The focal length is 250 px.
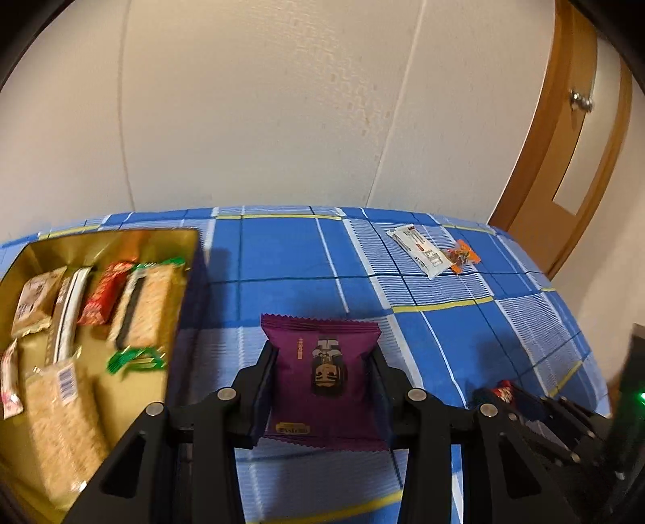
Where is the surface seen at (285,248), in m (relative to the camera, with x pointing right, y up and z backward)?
(-0.038, 0.036, -0.266)

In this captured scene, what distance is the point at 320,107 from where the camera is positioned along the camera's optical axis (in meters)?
0.272

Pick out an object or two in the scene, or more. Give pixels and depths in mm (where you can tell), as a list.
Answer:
- purple snack packet (323, 375): 96 mm
- gold box (190, 258)
- red packet (101, 298)

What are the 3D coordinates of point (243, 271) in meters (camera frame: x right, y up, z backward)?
(-0.075, 0.009, -0.233)

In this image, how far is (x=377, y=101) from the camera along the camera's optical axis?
27.7 centimetres

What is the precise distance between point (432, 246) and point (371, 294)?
0.421ft

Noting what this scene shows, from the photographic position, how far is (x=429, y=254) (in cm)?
29.1

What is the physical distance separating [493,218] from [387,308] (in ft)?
1.648

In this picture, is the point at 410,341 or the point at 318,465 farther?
the point at 410,341

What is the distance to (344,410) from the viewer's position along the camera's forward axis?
9.2 cm

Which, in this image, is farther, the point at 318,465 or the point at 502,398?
the point at 502,398

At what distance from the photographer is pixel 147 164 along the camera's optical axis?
25.7cm

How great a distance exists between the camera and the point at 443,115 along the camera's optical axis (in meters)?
0.303

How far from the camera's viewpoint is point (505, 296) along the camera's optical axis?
28.1 centimetres

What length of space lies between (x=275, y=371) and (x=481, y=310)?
264 mm

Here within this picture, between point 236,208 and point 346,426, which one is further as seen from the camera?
point 236,208

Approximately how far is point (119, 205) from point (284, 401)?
0.393 metres

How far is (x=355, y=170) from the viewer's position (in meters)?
0.356
